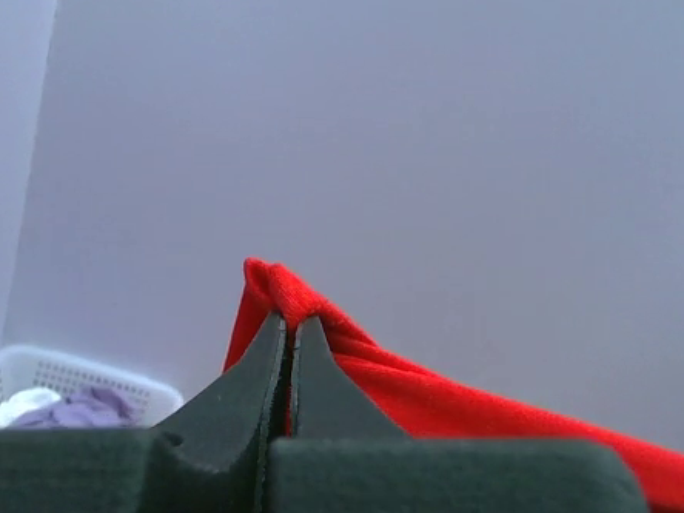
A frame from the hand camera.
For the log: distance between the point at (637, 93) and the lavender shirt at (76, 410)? ~83.2 centimetres
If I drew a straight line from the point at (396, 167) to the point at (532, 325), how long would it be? ~30.9 centimetres
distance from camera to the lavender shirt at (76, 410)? ~80.6 centimetres
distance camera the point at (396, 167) ~76.6 centimetres
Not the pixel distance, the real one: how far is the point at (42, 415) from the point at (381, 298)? ~47.5 centimetres
